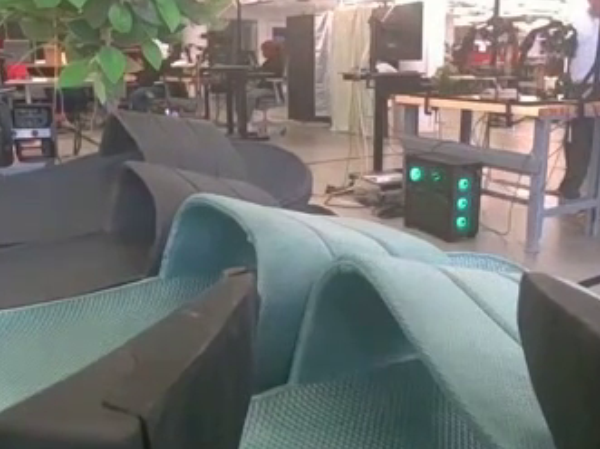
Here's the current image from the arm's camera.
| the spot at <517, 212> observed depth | 372 cm. |
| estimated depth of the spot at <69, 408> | 6 cm. |
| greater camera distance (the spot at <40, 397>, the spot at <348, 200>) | The spot at <348, 200>. |
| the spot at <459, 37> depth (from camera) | 367 cm. |
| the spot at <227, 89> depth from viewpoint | 497 cm. |
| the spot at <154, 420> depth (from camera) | 7 cm. |
